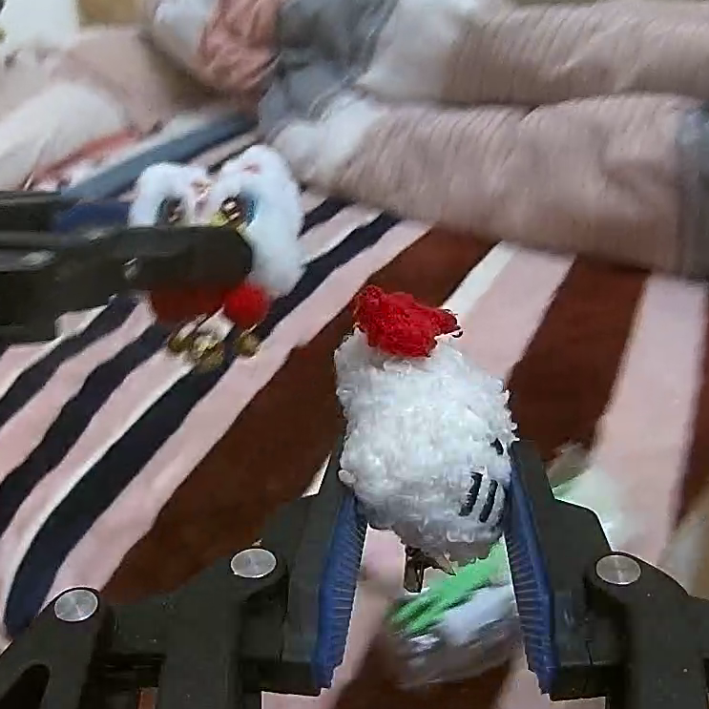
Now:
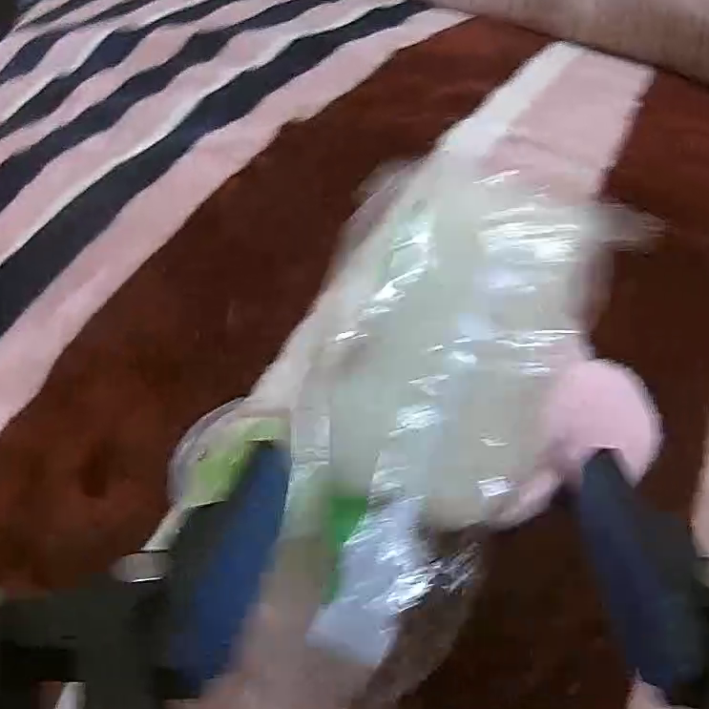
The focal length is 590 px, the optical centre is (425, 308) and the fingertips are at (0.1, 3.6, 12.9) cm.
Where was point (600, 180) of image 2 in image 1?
[508, 374]
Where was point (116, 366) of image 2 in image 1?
[199, 516]
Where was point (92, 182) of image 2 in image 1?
[164, 391]
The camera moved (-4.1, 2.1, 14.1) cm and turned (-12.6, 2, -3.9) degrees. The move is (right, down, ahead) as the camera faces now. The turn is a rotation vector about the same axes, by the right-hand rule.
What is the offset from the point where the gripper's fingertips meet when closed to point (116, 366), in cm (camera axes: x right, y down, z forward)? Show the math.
Same point in image 1: (199, 516)
Lens distortion: too large to triangulate
Estimated depth ≈ 19.0 cm
Right of the camera ≈ -11.1 cm
Down from the camera ≈ 2.1 cm
From the fingertips = (right, down, depth) - fingertips = (-11.1, 2.1, 19.0) - (0.1, 3.6, 12.9) = (-11.2, -1.5, 6.1) cm
Is that point where the fingertips would close? no
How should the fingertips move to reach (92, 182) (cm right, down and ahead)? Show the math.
Same point in image 1: (164, 391)
Lens distortion: too large to triangulate
Estimated depth ≈ 25.2 cm
Right of the camera ≈ -16.4 cm
Down from the camera ≈ -6.2 cm
From the fingertips = (right, down, depth) - fingertips = (-16.4, -6.2, 25.2) - (0.1, 3.6, 12.9) = (-16.5, -9.8, 12.3) cm
Is that point where the fingertips would close? no
